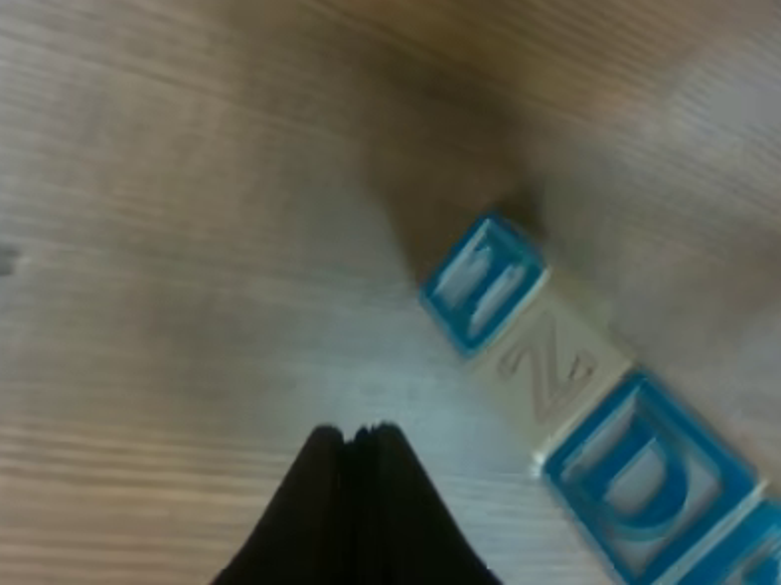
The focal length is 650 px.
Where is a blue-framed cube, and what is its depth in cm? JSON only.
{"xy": [652, 484], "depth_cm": 12.1}
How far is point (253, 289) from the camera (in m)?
0.162
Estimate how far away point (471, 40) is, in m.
0.148
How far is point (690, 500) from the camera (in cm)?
11.7
